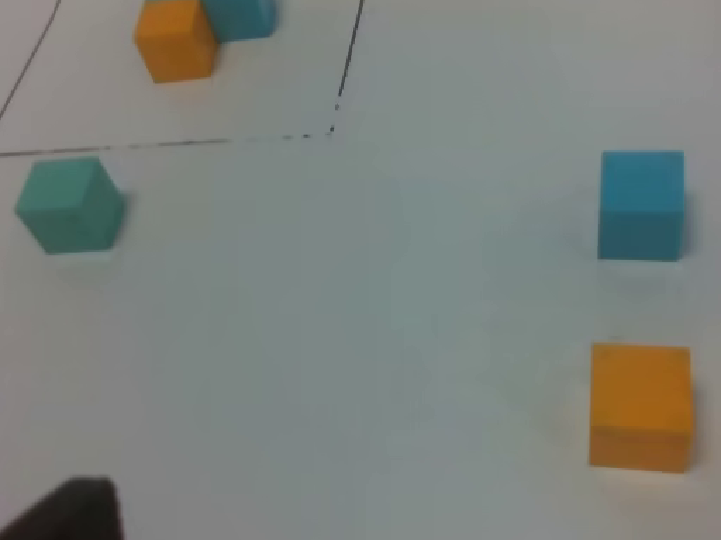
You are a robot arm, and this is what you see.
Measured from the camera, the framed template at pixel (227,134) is 56 centimetres away.
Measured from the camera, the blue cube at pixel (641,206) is 41 centimetres away.
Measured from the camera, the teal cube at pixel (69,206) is 48 centimetres away.
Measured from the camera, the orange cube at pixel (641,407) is 35 centimetres away.
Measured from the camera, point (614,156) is 43 centimetres away.
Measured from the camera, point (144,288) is 49 centimetres away.
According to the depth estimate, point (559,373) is 40 centimetres from the camera.
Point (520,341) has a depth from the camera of 42 centimetres.
